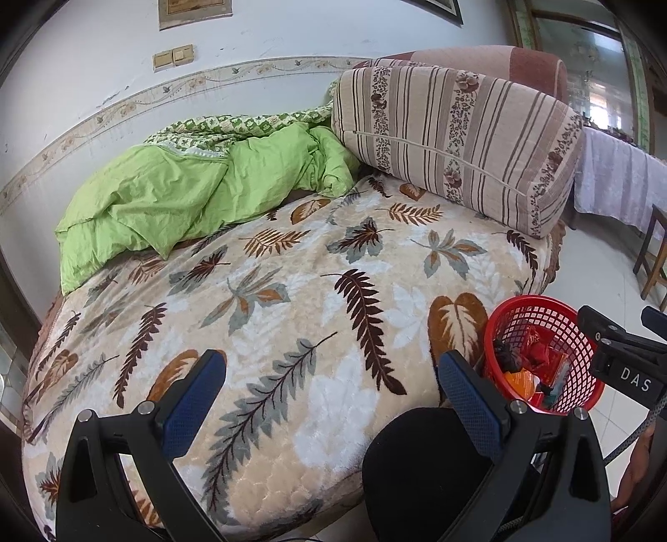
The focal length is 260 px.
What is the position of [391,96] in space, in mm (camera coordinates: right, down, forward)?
(165, -510, 578)

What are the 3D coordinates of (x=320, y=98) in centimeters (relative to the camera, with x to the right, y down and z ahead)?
(-6.0, -87.3, 102.3)

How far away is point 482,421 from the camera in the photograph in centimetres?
6.7

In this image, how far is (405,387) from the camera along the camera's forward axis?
0.264 meters

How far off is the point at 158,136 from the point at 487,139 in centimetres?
101.5

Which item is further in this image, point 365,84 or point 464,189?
point 365,84

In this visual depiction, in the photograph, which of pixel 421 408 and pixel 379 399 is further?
pixel 379 399

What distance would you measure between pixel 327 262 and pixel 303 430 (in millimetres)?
310

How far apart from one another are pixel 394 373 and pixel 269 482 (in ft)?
0.607

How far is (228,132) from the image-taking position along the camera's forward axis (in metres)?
0.772

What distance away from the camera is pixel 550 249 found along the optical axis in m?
0.469

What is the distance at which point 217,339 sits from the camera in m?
0.346

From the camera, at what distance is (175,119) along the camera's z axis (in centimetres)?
72.5

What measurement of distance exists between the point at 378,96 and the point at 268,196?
0.449 metres

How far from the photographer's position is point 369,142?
0.734 meters

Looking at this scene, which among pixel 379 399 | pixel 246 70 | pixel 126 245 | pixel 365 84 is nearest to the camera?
pixel 379 399

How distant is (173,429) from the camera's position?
0.199ft

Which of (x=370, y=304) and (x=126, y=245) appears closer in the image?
(x=370, y=304)

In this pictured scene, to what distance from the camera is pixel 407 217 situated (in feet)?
1.960

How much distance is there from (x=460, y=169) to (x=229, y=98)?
92.1 cm

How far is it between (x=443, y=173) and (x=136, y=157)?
0.919m

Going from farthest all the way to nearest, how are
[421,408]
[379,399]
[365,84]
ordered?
[365,84] > [379,399] > [421,408]

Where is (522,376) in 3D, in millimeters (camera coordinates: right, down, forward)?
(263, 136, 265)
